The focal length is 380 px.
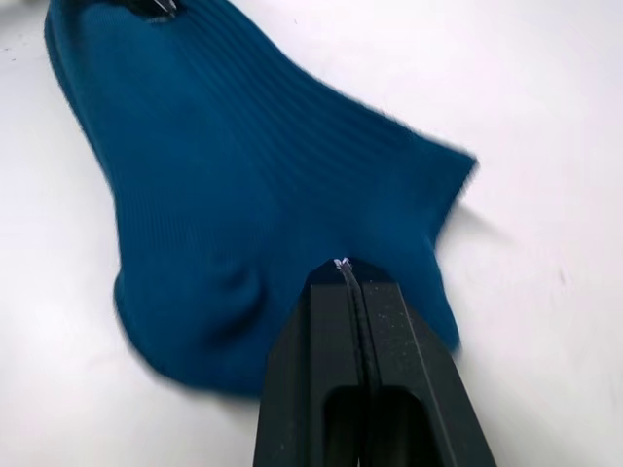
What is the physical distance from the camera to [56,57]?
0.500ft

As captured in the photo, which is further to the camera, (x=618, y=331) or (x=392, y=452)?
(x=618, y=331)

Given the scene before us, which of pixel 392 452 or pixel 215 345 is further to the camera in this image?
pixel 215 345

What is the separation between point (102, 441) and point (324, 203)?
79 mm

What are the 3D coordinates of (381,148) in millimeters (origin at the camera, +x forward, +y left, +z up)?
(111, -20, 24)

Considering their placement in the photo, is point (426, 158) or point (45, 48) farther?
point (45, 48)

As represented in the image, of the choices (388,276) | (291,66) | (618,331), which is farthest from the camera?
(291,66)

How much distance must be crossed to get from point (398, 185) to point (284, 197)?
33mm

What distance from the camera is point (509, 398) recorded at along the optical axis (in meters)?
0.092

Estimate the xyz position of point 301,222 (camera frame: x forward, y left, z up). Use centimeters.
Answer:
(10.9, 0.3, 0.3)

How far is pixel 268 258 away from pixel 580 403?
3.40 inches

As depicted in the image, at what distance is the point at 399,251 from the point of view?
99 millimetres

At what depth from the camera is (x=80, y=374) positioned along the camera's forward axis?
0.093 metres

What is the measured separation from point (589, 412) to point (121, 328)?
11.8 cm

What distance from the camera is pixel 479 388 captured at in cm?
9.3

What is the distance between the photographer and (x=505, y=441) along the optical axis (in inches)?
3.44

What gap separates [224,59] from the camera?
0.498 ft

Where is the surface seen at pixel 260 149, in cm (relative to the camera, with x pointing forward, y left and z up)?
(12.5, 1.7, 2.7)

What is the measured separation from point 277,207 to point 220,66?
75 mm

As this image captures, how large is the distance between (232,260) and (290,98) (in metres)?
0.064

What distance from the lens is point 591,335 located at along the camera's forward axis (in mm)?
102

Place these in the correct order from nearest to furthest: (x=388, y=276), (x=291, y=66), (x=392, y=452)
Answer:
1. (x=392, y=452)
2. (x=388, y=276)
3. (x=291, y=66)

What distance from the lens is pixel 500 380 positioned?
94 mm
